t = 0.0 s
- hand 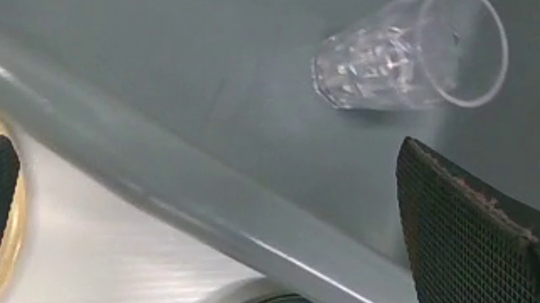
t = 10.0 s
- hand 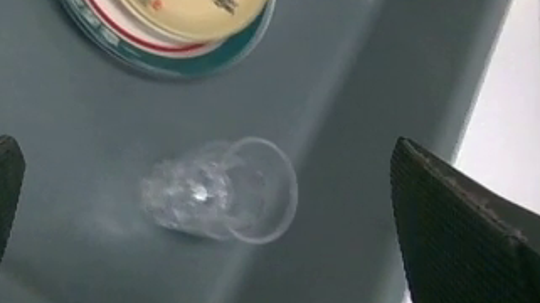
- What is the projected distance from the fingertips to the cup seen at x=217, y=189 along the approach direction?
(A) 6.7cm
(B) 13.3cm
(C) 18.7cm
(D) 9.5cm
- (B)
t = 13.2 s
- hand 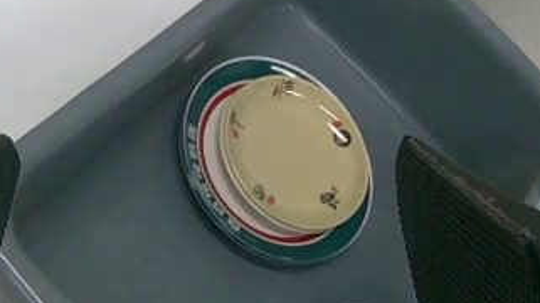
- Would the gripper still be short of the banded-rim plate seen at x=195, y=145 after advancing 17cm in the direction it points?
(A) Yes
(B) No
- (A)
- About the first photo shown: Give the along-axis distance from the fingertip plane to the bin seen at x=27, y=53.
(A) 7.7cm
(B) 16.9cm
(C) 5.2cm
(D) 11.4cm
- (C)
